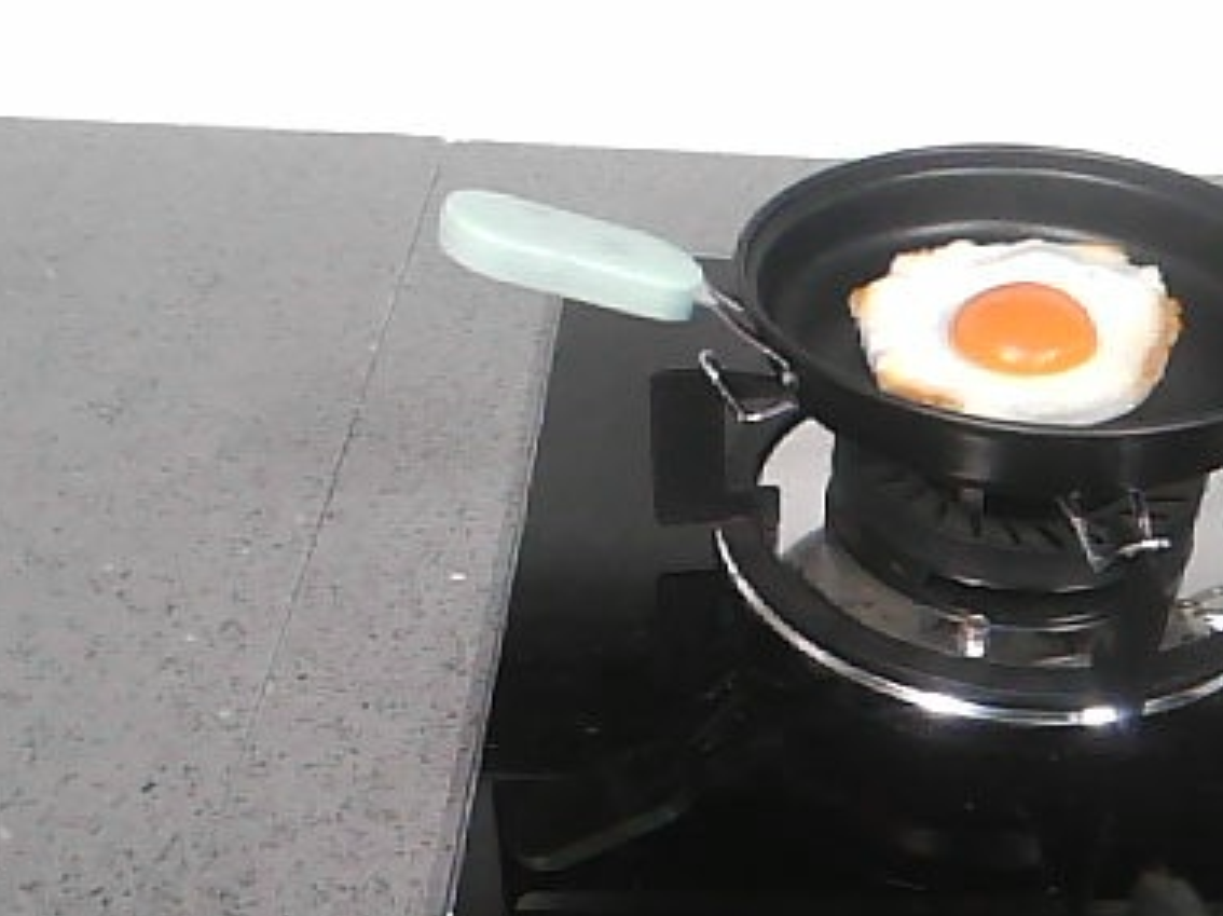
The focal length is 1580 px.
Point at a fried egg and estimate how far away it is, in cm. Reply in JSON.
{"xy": [1007, 331], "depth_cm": 43.0}
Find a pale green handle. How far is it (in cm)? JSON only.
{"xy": [532, 244], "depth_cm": 37.7}
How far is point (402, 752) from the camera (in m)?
0.413
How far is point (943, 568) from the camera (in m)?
0.435
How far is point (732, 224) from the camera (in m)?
0.643
